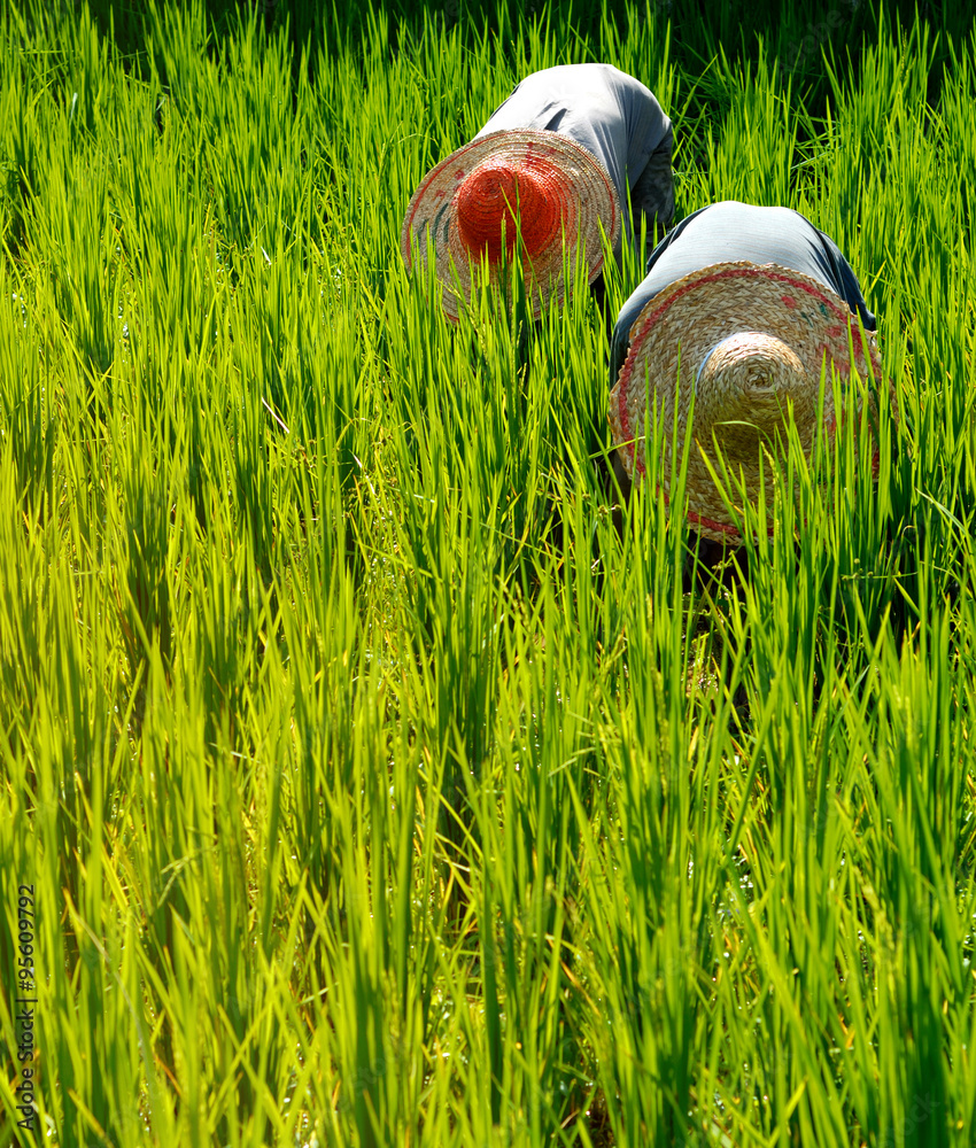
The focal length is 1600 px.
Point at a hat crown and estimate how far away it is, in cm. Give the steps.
Pixel: (501, 209)
Endpoints: (455, 207), (562, 212)
Size in pixels = √((562 − 455)² + (212 − 207)²) = 107 px
Real size ≈ 22.0 cm
Depth = focal length × real size / size in pixels = 1600 × 22.0 / 107 = 329.0 cm
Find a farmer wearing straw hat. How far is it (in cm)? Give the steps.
Pixel: (734, 344)
Endpoints: (661, 489), (803, 217)
Size in pixels = √((803 − 661)² + (489 − 217)²) = 307 px
Real size ≈ 52.7 cm
Depth = focal length × real size / size in pixels = 1600 × 52.7 / 307 = 274.7 cm
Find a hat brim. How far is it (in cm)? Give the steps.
Pixel: (691, 342)
Endpoints: (625, 462), (815, 280)
Size in pixels = √((815 − 625)² + (462 − 280)²) = 263 px
Real size ≈ 45.2 cm
Depth = focal length × real size / size in pixels = 1600 × 45.2 / 263 = 275.0 cm
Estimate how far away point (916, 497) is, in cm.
260.9
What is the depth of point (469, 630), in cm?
232.0
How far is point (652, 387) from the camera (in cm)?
276.3
